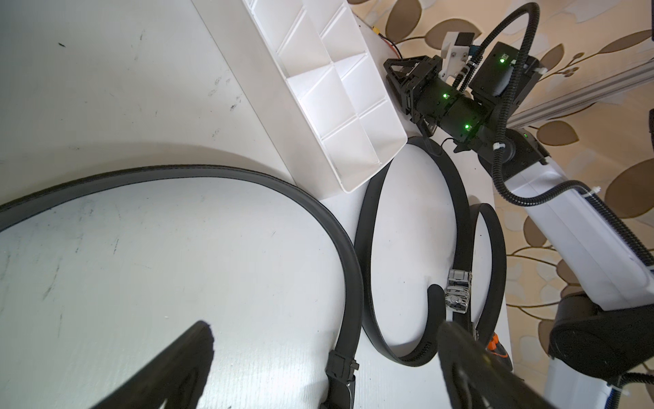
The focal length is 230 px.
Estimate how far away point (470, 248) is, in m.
0.50
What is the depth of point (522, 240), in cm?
69.5
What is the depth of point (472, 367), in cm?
7.3
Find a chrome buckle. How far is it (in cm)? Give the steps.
Pixel: (458, 290)
Edges: (456, 312), (459, 270)
Apparent size = √((459 - 456)² + (312 - 270)²) = 42 px
Physical size ≈ 8.0 cm
Distance from the camera = focal length × physical size / apparent size = 230 × 8.0 / 42 = 43.8 cm
